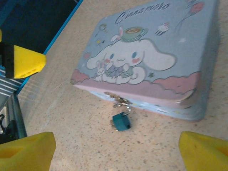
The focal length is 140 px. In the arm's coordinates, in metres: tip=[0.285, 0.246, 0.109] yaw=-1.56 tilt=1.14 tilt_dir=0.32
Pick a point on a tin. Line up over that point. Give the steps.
Tin: at (185, 53)
Going straight down, the gripper lands at: (165, 155)
Gap right in the picture ≈ 0.057 m
Gap up in the picture ≈ 0.065 m
Picture right, in the arm's axes = (cos(yaw), sin(yaw)) = (cos(-1.56), sin(-1.56)) = (0.011, -1.000)
Picture up, in the arm's axes = (-sin(yaw), cos(yaw)) = (1.000, 0.011)
Move = gap right * picture right + gap up * picture up = 0.057 * (0.011, -1.000) + 0.065 * (1.000, 0.011) = (0.066, -0.056) m
Target = tip + move = (0.285, 0.246) + (0.066, -0.056) = (0.351, 0.190) m
Distance to move = sqrt(0.066^2 + (-0.056)^2) = 0.087 m
Already lined up (within 0.02 m)? 0.087 >= 0.02, so no
